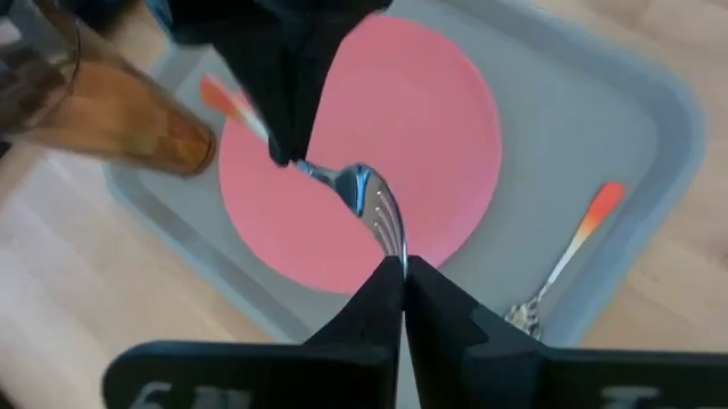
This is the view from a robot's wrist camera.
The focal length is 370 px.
For pixel (704,236) versus pixel (162,231), closer to the camera is pixel (704,236).
Pixel (704,236) and pixel (289,214) are 33.2 centimetres apart.
The nearer to the camera, of pixel (124,116) and pixel (132,308), is pixel (124,116).
The distance between the lens and pixel (138,233) is 37.3 centimetres.
